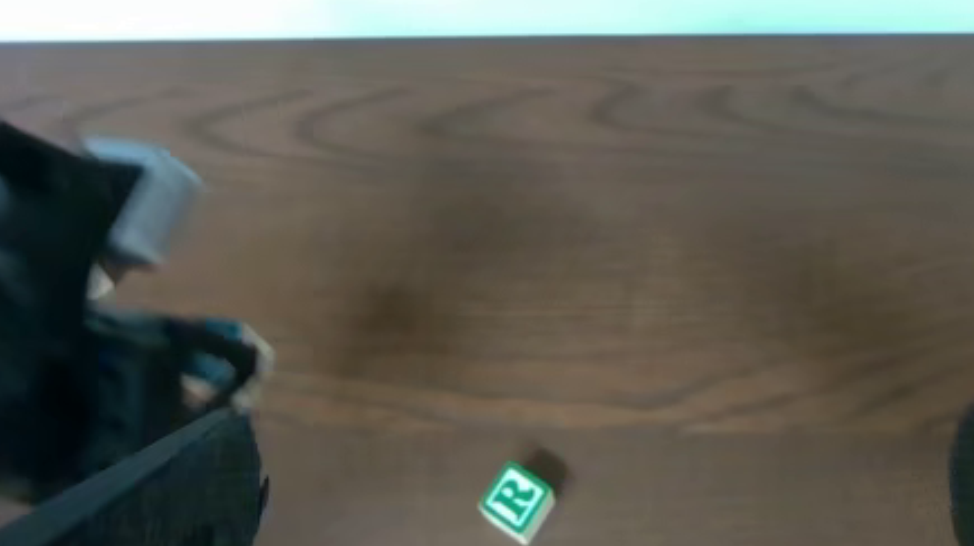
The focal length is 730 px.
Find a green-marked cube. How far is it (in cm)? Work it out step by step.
Position in the image: (518, 502)
Edge pixels: (499, 529), (535, 478)
Size in pixels = sqrt((535 - 499)**2 + (529 - 478)**2) = 62 px
Real size ~ 3.2 cm
Distance from the camera = focal length * real size / size in pixels = 730 * 3.2 / 62 = 37.7 cm
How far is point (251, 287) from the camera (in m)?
0.509
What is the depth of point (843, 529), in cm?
41.1
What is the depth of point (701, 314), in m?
0.490
